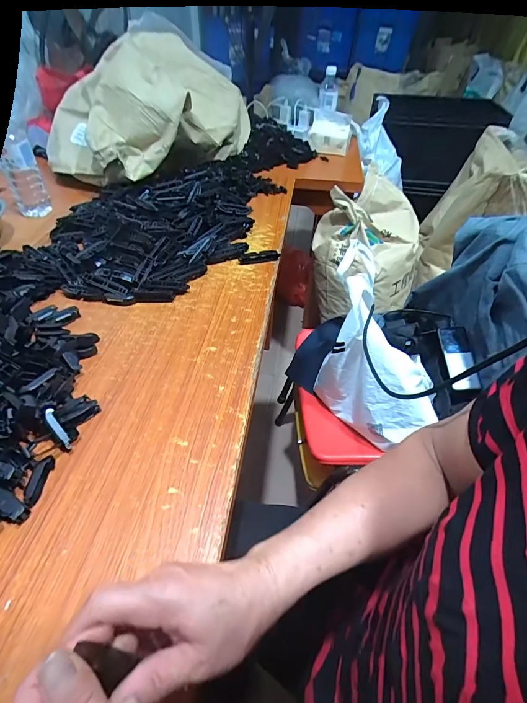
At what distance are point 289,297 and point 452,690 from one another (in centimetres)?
134.8

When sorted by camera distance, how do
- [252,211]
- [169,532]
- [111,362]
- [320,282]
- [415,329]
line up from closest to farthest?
[169,532] → [111,362] → [415,329] → [252,211] → [320,282]

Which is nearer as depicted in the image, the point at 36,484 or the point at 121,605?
the point at 121,605

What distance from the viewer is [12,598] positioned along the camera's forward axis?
0.307 meters

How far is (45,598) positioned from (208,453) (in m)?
0.188

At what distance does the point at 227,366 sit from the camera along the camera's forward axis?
1.644ft

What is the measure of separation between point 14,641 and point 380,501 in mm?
323

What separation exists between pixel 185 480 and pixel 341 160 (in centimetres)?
114.1

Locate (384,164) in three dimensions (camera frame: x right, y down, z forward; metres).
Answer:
(0.468, -0.726, 1.374)

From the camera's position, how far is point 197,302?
0.597 metres

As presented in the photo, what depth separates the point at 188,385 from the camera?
478 mm

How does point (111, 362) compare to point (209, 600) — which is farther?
point (111, 362)

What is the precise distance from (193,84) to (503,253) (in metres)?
0.849

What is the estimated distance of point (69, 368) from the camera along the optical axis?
472mm

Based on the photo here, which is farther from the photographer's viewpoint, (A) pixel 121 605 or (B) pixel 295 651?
(B) pixel 295 651

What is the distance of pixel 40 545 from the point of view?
33.7 centimetres

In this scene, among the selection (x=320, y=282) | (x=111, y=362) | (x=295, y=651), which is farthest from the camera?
(x=320, y=282)

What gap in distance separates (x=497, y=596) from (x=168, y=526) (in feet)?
0.901

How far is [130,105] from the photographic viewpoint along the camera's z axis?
0.816 meters

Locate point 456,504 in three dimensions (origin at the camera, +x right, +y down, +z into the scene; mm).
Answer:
(144, 114, 264)

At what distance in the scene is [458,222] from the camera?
1123 mm

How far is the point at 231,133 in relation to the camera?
100.4 centimetres

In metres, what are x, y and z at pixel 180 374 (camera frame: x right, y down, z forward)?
(-0.116, 0.031, 0.490)
